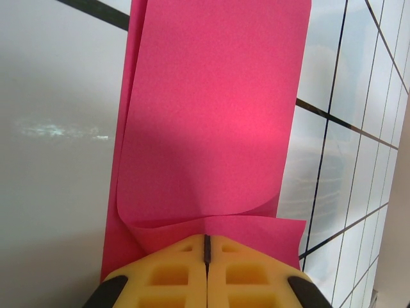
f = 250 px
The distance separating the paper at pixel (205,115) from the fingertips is 4.8 cm.
